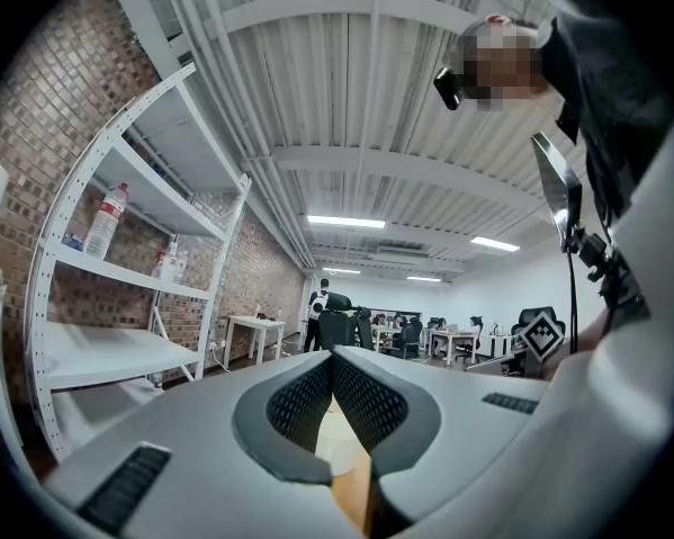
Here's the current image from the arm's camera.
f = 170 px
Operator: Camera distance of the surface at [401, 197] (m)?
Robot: 2.52 m
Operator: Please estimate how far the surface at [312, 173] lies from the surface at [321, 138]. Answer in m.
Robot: 0.62 m
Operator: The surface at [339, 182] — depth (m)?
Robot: 2.38 m
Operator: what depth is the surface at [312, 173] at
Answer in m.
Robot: 2.25 m
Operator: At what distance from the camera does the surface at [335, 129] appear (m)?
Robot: 1.57 m
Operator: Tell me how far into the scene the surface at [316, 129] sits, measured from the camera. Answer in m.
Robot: 1.57 m
